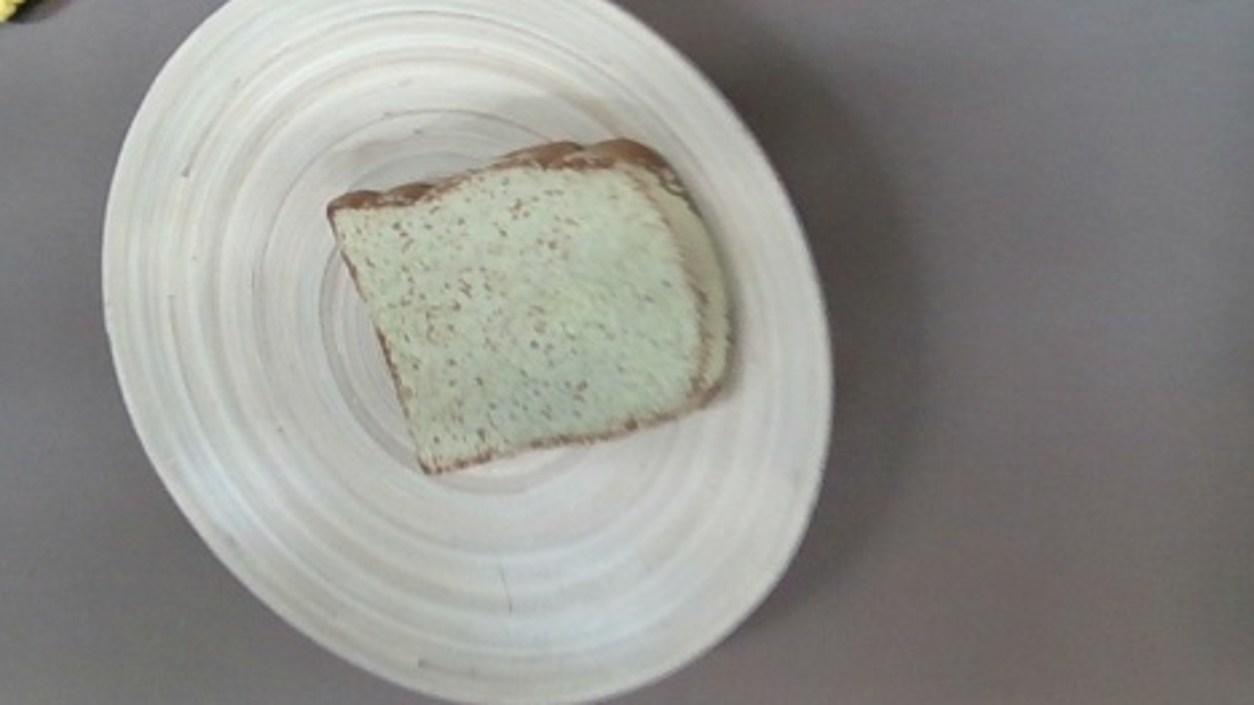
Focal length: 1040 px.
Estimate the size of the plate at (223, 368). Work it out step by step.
Physical span: about 29.5 cm
Opposite edges: (185, 42), (752, 608)
Span in pixels = sqrt((752 - 185)^2 + (608 - 42)^2) = 801 px
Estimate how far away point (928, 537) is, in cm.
40.0
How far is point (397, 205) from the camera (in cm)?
38.5
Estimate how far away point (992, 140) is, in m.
0.347
